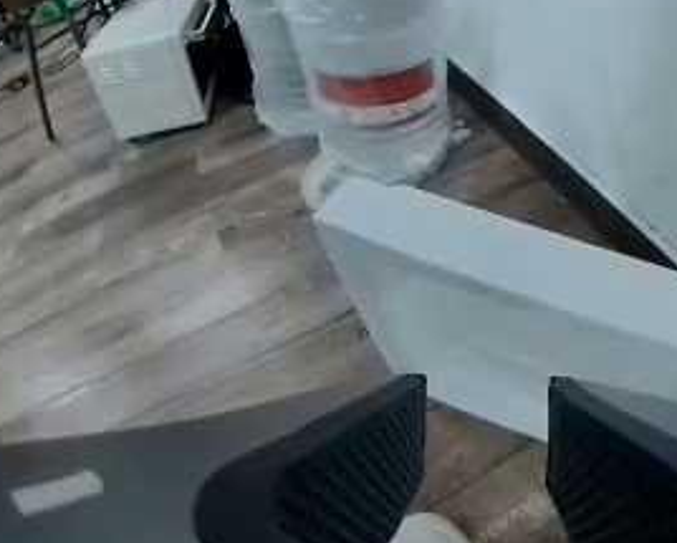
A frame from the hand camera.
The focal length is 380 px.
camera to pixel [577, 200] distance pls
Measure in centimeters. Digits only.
56.5

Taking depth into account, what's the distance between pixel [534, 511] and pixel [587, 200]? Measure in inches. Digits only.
19.0

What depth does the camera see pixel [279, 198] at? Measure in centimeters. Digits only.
78.1

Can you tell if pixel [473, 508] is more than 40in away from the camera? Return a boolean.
false

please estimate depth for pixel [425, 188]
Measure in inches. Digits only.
27.7

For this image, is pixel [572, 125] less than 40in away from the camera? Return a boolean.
true

